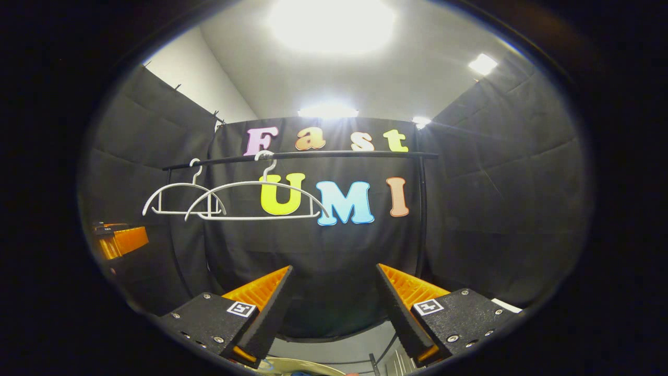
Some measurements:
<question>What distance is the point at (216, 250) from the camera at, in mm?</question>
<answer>790 mm.</answer>
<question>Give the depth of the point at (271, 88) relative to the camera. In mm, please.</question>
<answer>1824 mm.</answer>
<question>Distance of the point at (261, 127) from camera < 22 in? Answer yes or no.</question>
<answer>No.</answer>
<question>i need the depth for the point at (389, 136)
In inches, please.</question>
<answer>48.7 in.</answer>
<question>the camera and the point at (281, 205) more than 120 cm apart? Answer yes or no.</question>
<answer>No.</answer>
